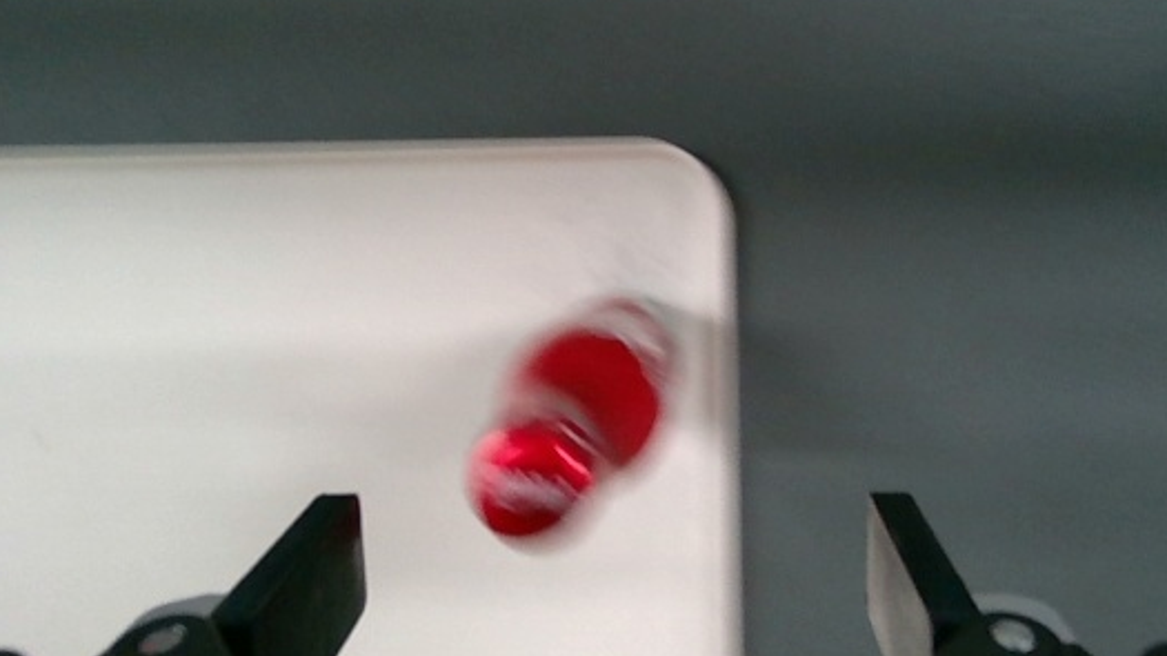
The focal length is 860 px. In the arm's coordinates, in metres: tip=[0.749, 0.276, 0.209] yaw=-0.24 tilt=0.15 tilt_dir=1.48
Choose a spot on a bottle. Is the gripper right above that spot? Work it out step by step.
Bottle: at (567, 430)
Going straight down, the gripper lands at: (647, 366)
Gap right in the picture ≈ -0.023 m
Gap up in the picture ≈ -0.012 m
Picture right, in the arm's axes = (cos(yaw), sin(yaw)) = (cos(-0.24), sin(-0.24)) = (0.971, -0.238)
Picture up, in the arm's axes = (-sin(yaw), cos(yaw)) = (0.238, 0.971)
Move = gap right × picture right + gap up × picture up = -0.023 × (0.971, -0.238) + (-0.012) × (0.238, 0.971) = (-0.025, -0.006) m
New position = tip + move = (0.749, 0.276) + (-0.025, -0.006) = (0.724, 0.270) m
Distance to move = √((-0.025)² + (-0.006)²) = 0.026 m
Lined up (within 0.02 m)? 0.026 ≥ 0.02, so no
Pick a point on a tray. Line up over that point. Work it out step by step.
Tray: at (207, 350)
Going straight down, the gripper lands at: (647, 366)
Gap right in the picture ≈ -0.195 m
Gap up in the picture ≈ 0.003 m
Picture right, in the arm's axes = (cos(yaw), sin(yaw)) = (cos(-0.24), sin(-0.24)) = (0.971, -0.238)
Picture up, in the arm's axes = (-sin(yaw), cos(yaw)) = (0.238, 0.971)
Move = gap right × picture right + gap up × picture up = -0.195 × (0.971, -0.238) + 0.003 × (0.238, 0.971) = (-0.189, 0.049) m
New position = tip + move = (0.749, 0.276) + (-0.189, 0.049) = (0.560, 0.325) m
Distance to move = √((-0.189)² + 0.049²) = 0.195 m
Lined up before moving (within 0.02 m)? 0.195 ≥ 0.02, so no
